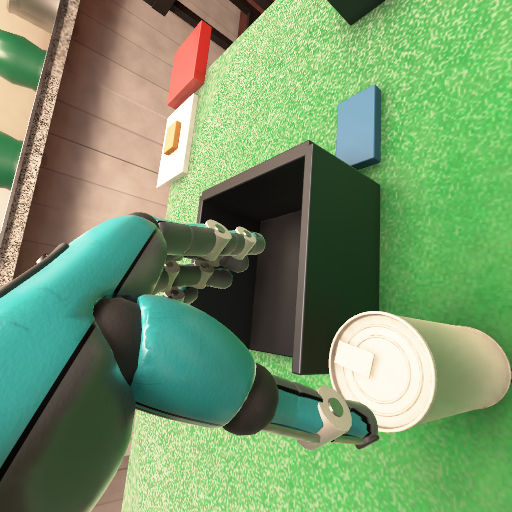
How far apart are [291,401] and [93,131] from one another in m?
1.967

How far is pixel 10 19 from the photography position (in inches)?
77.28

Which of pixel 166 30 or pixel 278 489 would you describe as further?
pixel 166 30

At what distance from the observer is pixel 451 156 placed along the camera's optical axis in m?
0.295

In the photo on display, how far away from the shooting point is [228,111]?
2.108 ft

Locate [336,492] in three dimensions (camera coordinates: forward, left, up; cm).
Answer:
(31.6, -7.8, -22.9)

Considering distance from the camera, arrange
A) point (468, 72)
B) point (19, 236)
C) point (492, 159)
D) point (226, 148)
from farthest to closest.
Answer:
point (19, 236), point (226, 148), point (468, 72), point (492, 159)

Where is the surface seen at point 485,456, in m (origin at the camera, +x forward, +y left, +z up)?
(0.235, -0.165, -0.144)

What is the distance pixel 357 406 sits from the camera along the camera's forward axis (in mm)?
85

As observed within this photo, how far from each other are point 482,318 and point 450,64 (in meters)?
0.240

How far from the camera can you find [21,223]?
1275mm

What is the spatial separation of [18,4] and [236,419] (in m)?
2.338

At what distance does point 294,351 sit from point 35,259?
161.3cm

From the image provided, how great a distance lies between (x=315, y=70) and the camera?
1.525ft

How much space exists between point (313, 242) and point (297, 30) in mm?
431

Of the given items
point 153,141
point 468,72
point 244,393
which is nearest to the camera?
point 244,393

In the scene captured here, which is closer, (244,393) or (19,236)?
(244,393)

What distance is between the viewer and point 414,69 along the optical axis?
34.2 cm

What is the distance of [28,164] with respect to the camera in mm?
1310

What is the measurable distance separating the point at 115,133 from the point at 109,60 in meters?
0.413

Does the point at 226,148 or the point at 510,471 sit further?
the point at 226,148

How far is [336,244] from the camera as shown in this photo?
28.4 cm

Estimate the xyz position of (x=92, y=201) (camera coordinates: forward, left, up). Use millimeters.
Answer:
(1667, 836, 279)
